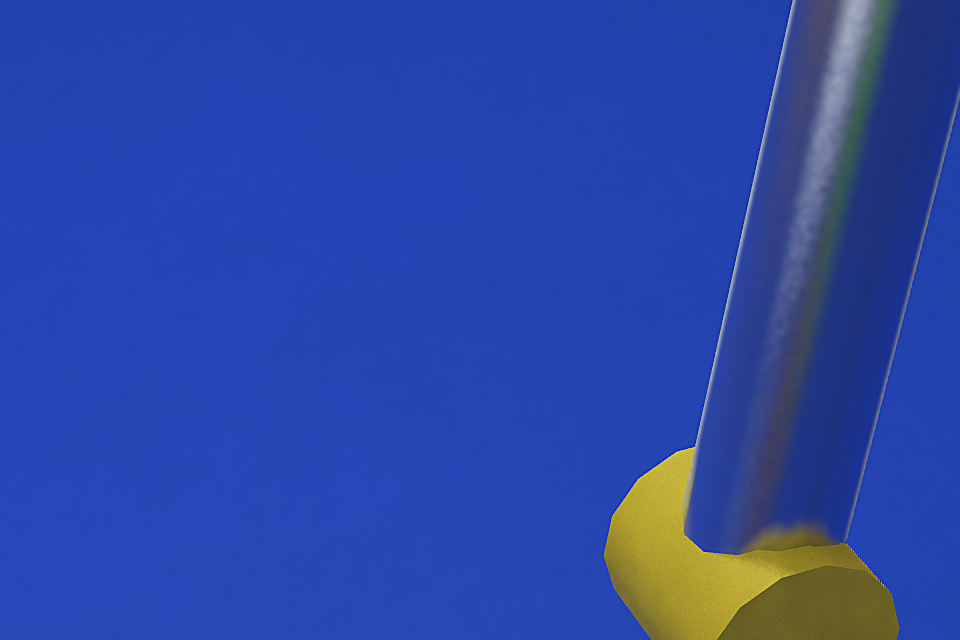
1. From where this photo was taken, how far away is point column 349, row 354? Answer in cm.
103.3
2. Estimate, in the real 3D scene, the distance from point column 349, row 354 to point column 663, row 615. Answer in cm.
39.0
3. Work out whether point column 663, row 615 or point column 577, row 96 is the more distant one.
point column 577, row 96
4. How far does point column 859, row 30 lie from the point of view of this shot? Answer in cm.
58.2
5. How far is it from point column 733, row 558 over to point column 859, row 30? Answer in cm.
14.6
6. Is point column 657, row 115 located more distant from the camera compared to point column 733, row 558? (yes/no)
Yes
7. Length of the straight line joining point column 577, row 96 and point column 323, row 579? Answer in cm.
38.8
